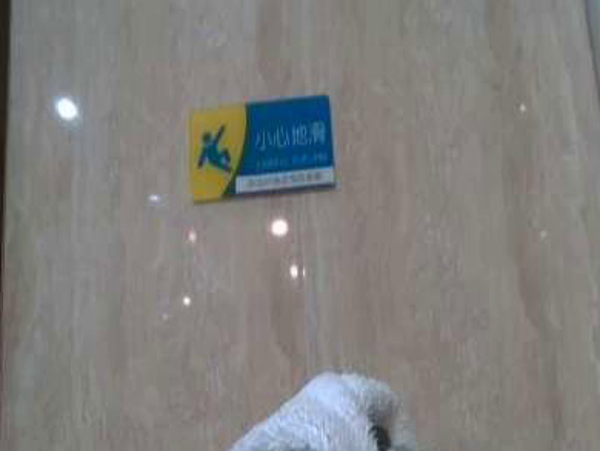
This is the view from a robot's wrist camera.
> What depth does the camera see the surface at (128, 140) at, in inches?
Somewhere near 16.7 inches.
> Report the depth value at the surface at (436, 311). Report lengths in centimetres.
37.6 centimetres.
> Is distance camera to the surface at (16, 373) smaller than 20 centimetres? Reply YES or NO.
NO
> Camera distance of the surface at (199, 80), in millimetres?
Close to 430 millimetres.
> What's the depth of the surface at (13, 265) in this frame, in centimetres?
About 41.0 centimetres from the camera.
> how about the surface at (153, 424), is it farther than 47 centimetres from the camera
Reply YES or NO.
NO
